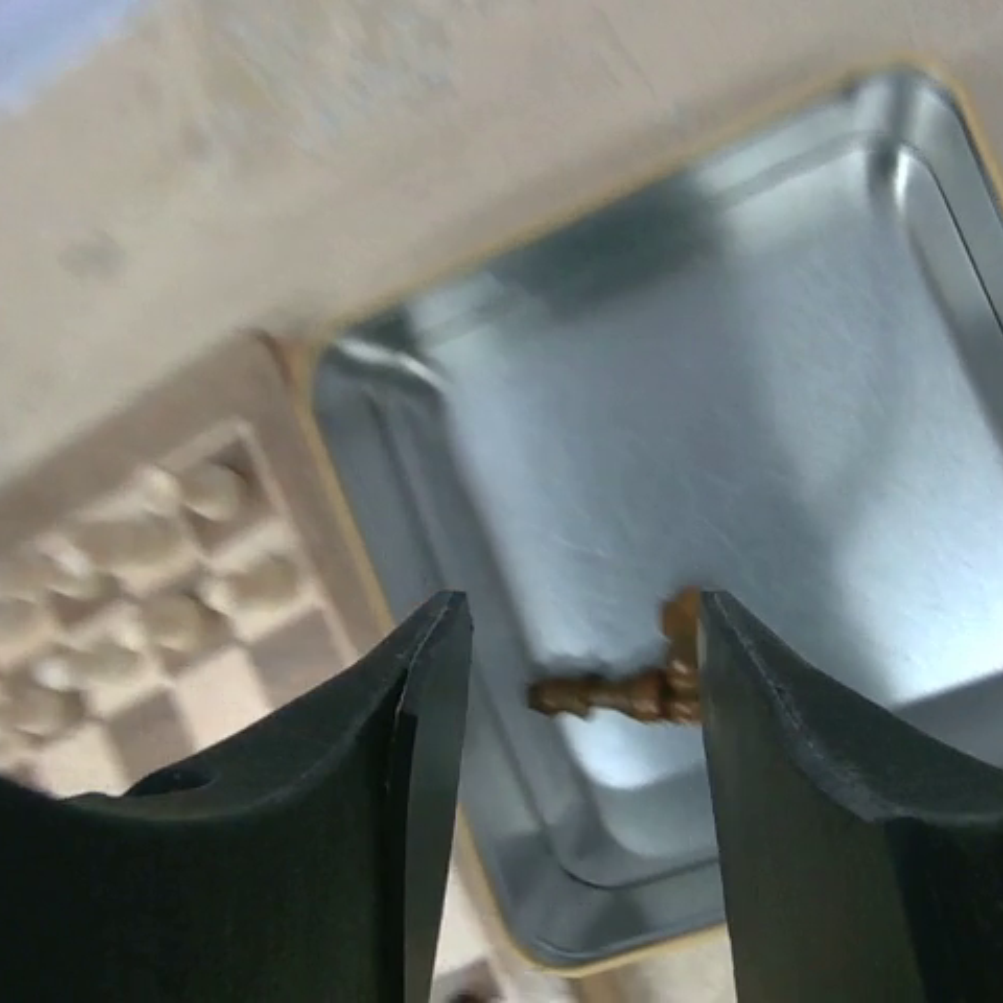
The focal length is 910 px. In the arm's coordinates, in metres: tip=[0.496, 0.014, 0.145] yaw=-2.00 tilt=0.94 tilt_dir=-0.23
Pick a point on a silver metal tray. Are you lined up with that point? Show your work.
Silver metal tray: pixel (732, 395)
Where the gripper would land if it went straight down: (694, 573)
Error right in the picture ≈ 0.012 m
Error up in the picture ≈ 0.054 m
Picture right, in the arm's axes = (cos(yaw), sin(yaw)) = (cos(-2.00), sin(-2.00)) = (-0.416, -0.909)
Picture up, in the arm's axes = (-sin(yaw), cos(yaw)) = (0.909, -0.416)
Move = error right · picture right + error up · picture up = 0.012 · (-0.416, -0.909) + 0.054 · (0.909, -0.416) = (0.044, -0.033) m
Target = tip + move = (0.496, 0.014) + (0.044, -0.033) = (0.540, -0.019) m
Length of the move = √(0.044² + (-0.033)²) = 0.055 m
Lined up (within 0.02 m)? 0.055 ≥ 0.02, so no
